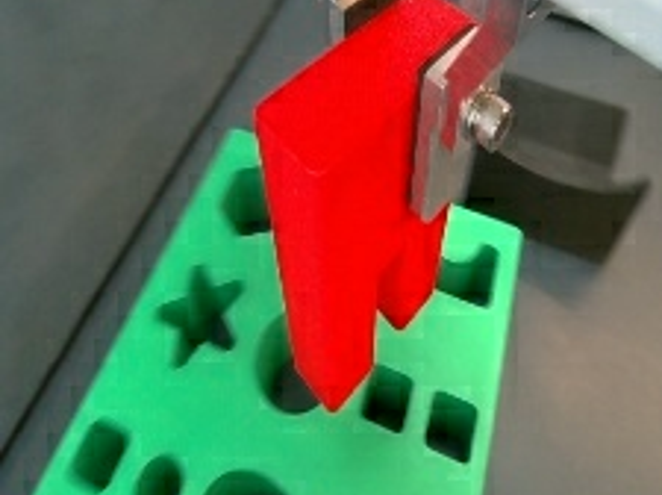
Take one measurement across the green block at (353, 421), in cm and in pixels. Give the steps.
True span: about 22.9 cm
Edge pixels: (119, 338), (482, 467)
Apparent span = sqrt((482 - 119)^2 + (467 - 338)^2) = 385 px
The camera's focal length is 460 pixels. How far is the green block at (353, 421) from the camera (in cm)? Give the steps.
Distance = focal length * true span / apparent span = 460 * 22.9 / 385 = 27.4 cm
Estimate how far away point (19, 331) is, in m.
0.31
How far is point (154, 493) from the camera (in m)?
0.27
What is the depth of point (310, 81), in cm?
11.8
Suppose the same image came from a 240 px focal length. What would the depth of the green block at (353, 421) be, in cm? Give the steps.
Distance = focal length * true span / apparent span = 240 * 22.9 / 385 = 14.3 cm
